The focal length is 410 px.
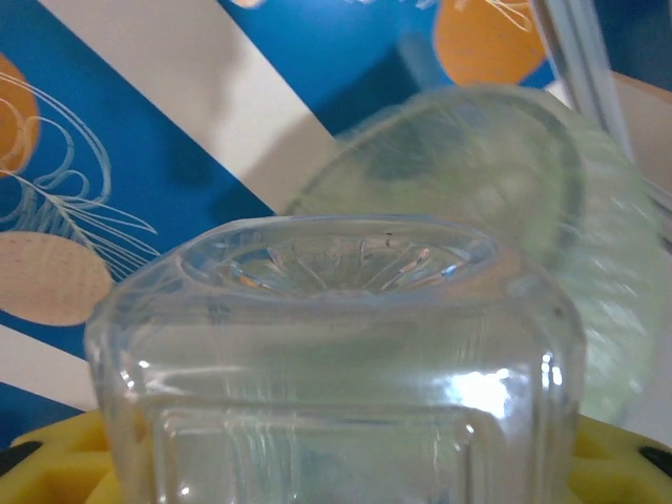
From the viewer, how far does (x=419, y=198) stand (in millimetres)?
418

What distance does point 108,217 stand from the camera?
1.686 ft

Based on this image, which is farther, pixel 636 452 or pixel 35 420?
pixel 35 420

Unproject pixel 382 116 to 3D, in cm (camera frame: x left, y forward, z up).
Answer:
(-4.4, 37.5, 12.4)

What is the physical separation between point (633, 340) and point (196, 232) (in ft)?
1.59

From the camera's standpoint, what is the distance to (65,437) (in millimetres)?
65

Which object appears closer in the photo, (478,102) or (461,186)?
(478,102)

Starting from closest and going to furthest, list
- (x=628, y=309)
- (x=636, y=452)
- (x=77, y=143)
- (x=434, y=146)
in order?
1. (x=636, y=452)
2. (x=628, y=309)
3. (x=434, y=146)
4. (x=77, y=143)

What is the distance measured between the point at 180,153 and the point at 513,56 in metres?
0.40

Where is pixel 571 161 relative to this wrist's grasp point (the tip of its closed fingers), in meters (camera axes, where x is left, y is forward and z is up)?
(-0.124, 0.122, 0.082)

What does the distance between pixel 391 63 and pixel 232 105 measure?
18.1 centimetres

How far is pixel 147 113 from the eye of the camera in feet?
1.46

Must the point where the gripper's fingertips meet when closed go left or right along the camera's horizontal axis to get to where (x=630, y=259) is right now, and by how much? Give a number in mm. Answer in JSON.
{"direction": "right", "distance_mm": 143}

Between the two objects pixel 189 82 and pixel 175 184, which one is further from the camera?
pixel 175 184

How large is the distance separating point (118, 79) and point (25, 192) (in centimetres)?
18.5

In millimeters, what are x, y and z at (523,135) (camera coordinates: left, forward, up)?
(-131, 283, 80)

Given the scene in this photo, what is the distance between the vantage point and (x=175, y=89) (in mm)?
433

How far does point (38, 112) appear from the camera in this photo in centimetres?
42.7

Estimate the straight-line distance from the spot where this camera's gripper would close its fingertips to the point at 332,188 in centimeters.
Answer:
32.3

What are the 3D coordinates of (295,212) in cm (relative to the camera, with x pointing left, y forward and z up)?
(3.7, 39.8, 3.8)

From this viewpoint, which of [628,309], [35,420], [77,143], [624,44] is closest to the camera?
[628,309]

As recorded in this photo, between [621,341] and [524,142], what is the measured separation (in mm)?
151

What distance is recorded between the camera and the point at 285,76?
0.44m

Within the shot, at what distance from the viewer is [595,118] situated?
500 mm

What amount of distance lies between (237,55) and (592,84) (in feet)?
1.31

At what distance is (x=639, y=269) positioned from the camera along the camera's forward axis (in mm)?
199

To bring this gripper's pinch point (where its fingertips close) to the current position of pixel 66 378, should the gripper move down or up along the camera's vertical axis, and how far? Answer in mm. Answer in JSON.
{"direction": "down", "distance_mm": 178}
